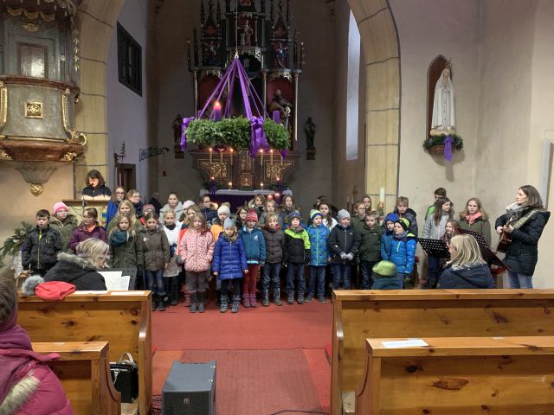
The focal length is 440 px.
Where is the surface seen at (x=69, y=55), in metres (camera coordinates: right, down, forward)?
(-3.29, -2.41, 6.94)

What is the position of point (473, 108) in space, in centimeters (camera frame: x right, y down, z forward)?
(350, -176, 778)

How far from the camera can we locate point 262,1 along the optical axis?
11.9 metres

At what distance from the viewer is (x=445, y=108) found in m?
7.66

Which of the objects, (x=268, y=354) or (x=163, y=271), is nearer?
(x=268, y=354)

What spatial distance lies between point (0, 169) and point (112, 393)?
20.6 feet

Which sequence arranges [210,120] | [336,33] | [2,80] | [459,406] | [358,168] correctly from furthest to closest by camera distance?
1. [336,33]
2. [358,168]
3. [2,80]
4. [210,120]
5. [459,406]

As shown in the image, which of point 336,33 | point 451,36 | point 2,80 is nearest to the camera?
point 2,80

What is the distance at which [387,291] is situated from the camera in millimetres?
2889

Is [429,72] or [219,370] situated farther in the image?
[429,72]

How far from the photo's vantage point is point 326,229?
600cm

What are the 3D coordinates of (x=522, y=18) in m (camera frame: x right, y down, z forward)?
(3.56, -2.74, 6.35)

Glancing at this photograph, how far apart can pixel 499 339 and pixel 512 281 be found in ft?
9.92

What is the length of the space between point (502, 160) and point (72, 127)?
684 centimetres

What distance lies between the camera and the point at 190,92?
43.5ft

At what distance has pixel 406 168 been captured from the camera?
791cm

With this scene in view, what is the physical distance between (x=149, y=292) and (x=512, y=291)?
96.0 inches

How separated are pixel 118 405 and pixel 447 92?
285 inches

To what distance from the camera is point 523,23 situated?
6.33 metres

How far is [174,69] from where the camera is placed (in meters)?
13.1

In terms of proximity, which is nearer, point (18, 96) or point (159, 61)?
point (18, 96)

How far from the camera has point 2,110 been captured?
6.40m

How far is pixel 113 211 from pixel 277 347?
327cm
